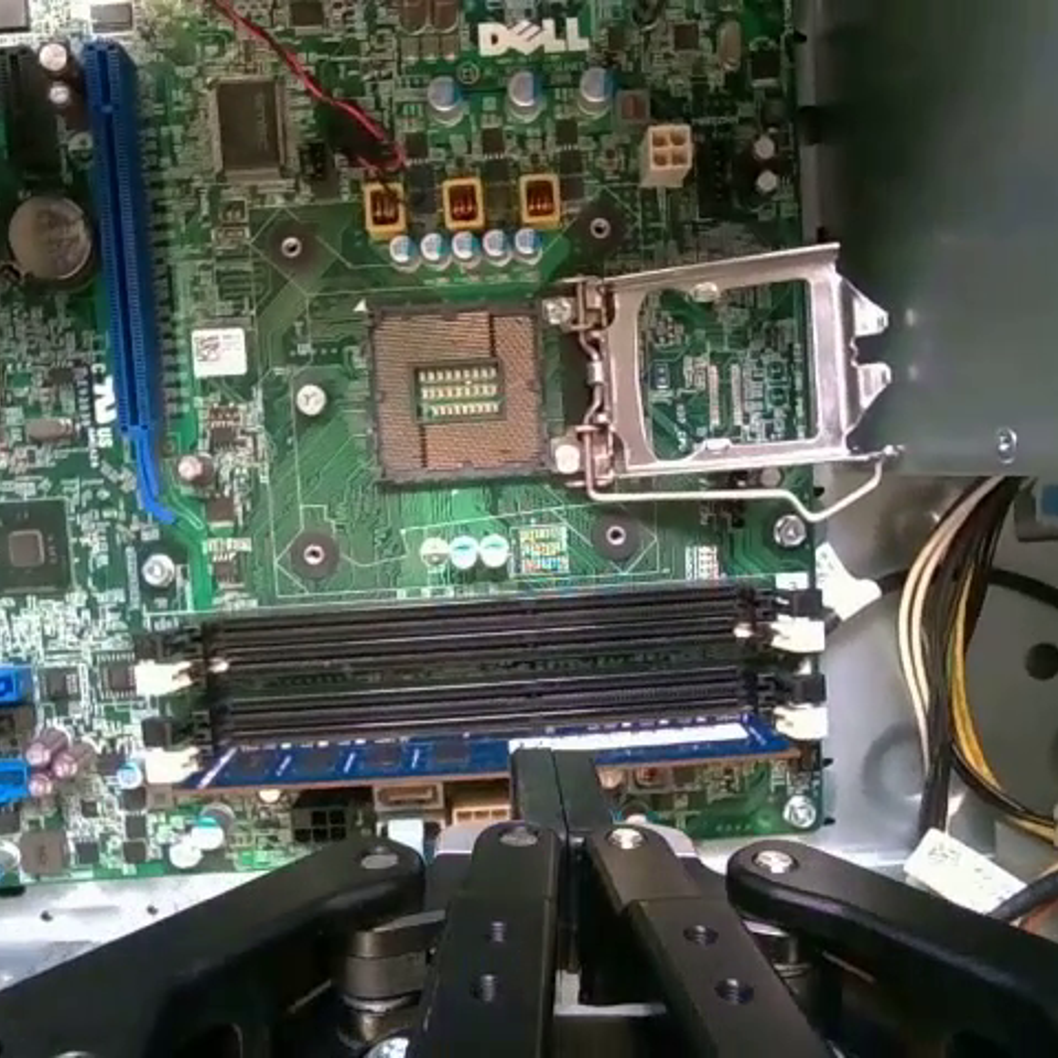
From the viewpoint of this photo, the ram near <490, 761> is 19.5 cm away.
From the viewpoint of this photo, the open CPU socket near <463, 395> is 21.2 cm away.
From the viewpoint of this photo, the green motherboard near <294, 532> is 21.5 cm away.
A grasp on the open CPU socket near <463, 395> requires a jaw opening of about 4.0 cm.
